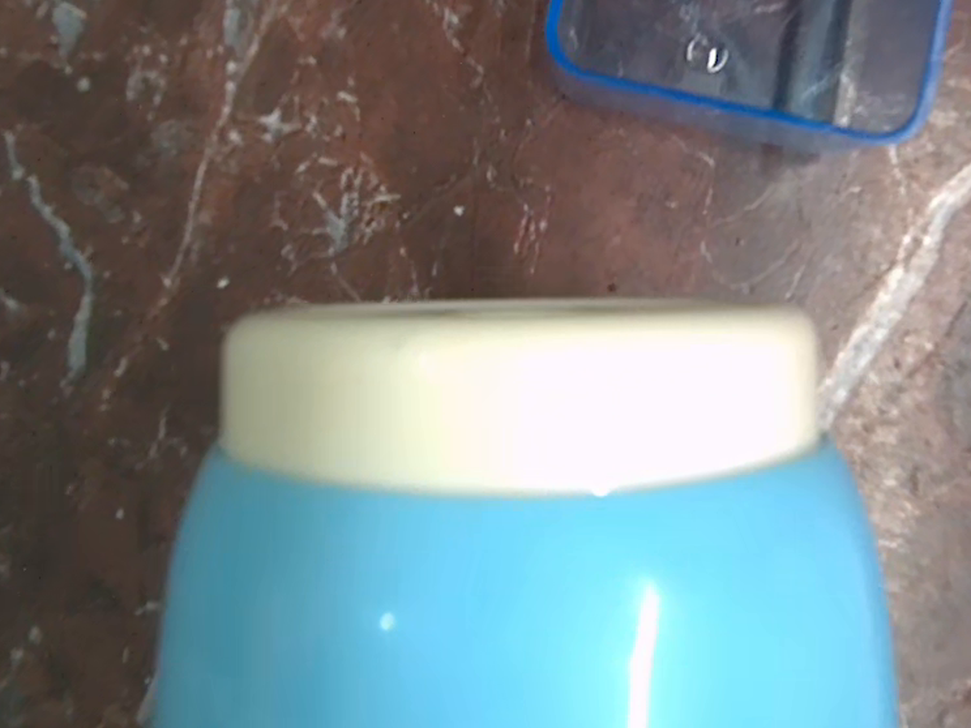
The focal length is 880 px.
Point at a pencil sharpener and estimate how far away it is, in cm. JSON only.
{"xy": [525, 688], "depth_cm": 5.1}
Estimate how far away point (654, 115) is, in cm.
13.9
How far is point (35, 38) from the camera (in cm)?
13.9
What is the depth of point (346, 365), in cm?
5.8
